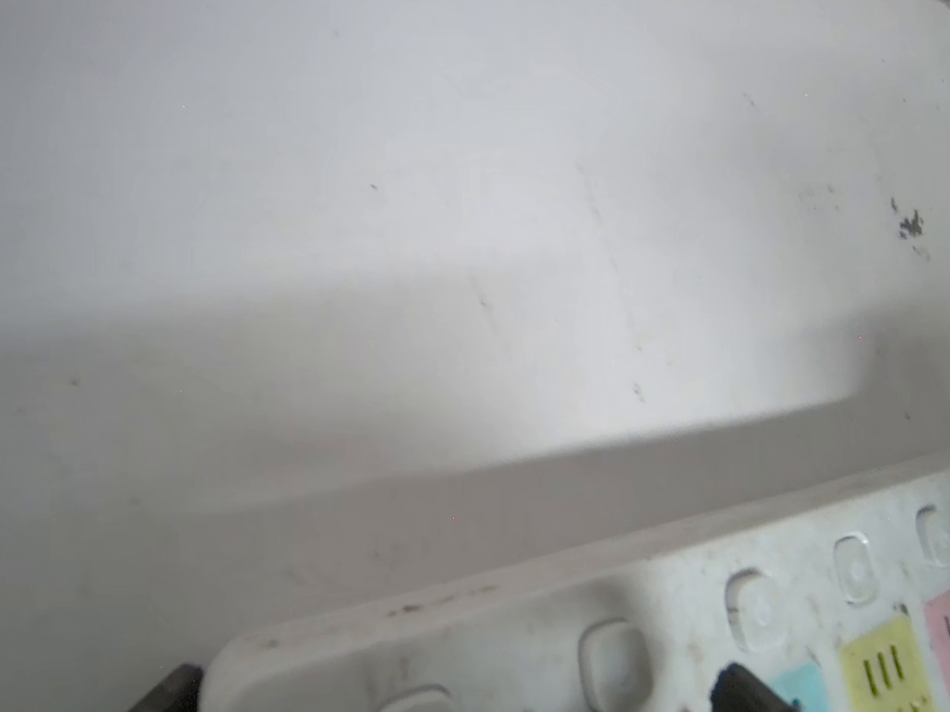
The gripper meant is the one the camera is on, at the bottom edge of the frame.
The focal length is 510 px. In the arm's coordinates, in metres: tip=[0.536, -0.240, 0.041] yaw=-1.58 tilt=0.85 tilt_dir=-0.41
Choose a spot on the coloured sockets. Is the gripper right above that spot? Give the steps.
Coloured sockets: pixel (888, 702)
Going straight down, the gripper lands at: (454, 693)
Error right in the image ~ 0.116 m
Error up in the image ~ -0.010 m
Image right, in the arm's axes = (cos(yaw), sin(yaw)) = (cos(-1.58), sin(-1.58)) = (-0.009, -1.000)
Image up, in the arm's axes = (-sin(yaw), cos(yaw)) = (1.000, -0.009)
Move = error right * image right + error up * image up = 0.116 * (-0.009, -1.000) + (-0.010) * (1.000, -0.009) = (-0.011, -0.116) m
Goal = tip + move = (0.536, -0.240) + (-0.011, -0.116) = (0.525, -0.356) m
Distance to move = sqrt((-0.011)**2 + (-0.116)**2) = 0.117 m
Lined up (within 0.02 m)? 0.117 >= 0.02, so no
